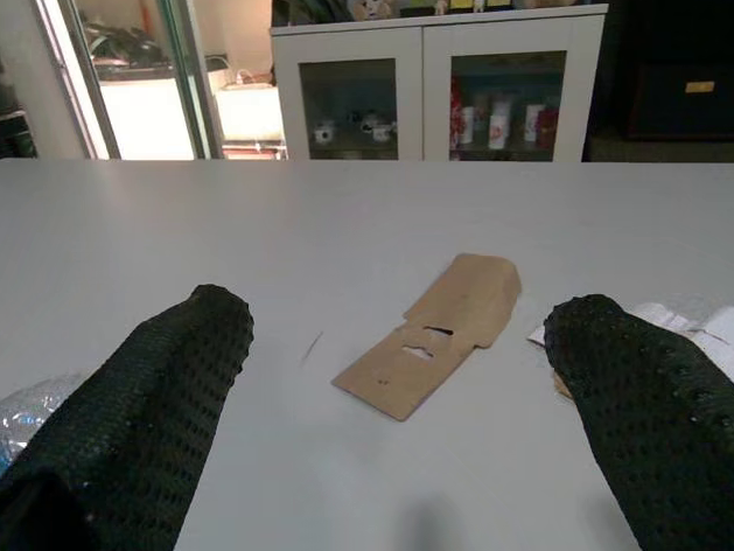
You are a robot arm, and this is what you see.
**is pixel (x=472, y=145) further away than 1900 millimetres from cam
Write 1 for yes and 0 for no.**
0

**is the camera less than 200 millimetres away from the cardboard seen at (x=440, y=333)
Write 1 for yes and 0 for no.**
0

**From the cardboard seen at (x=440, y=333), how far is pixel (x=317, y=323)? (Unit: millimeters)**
84 millimetres

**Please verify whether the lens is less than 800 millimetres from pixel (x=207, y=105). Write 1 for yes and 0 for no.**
0

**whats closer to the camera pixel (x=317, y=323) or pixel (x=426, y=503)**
Pixel (x=426, y=503) is in front.

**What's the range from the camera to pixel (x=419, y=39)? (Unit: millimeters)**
The camera is 940 millimetres from pixel (x=419, y=39).

